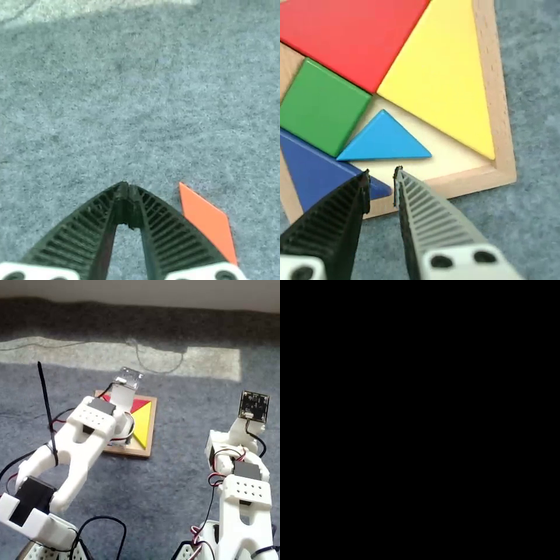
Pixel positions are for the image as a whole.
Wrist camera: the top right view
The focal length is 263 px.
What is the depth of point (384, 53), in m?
0.119
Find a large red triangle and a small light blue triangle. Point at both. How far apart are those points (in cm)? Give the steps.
Large red triangle: at (349, 32), depth ≈ 11.7 cm
Small light blue triangle: at (383, 141), depth ≈ 12.9 cm
Gap in the image plane ≈ 5.1 cm
Depth gap = 12.9 − 11.7 = 1.2 cm
Straight-line distance = √(gap in the image plane² + depth gap²) = √(5.1² + 1.2²) = 5.2 cm
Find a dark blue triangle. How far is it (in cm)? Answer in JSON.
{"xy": [317, 173], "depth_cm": 13.4}
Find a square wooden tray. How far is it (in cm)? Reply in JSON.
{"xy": [496, 100], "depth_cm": 12.3}
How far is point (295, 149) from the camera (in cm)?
13.1
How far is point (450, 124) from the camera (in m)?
0.126
